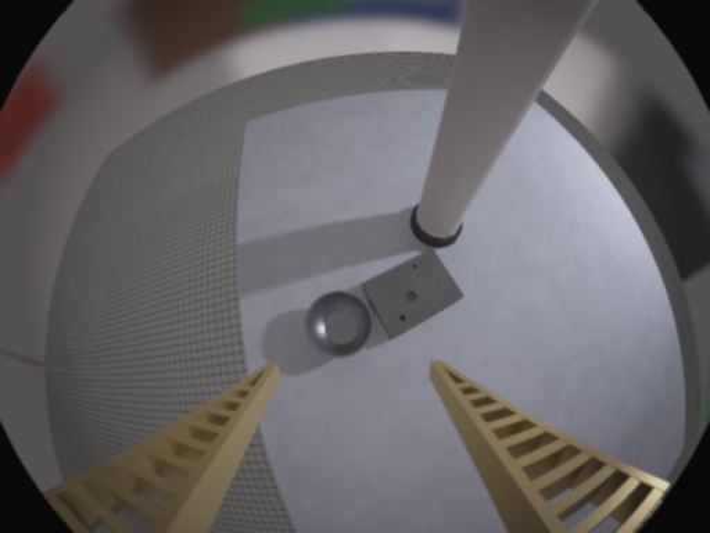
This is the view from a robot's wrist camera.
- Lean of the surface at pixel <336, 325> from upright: 90 deg
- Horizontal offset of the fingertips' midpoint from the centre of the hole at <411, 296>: 12 centimeters
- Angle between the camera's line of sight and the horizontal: 65 deg
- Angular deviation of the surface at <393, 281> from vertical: 90 deg
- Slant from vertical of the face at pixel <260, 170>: 90 deg
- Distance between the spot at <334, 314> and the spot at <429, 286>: 14 centimeters
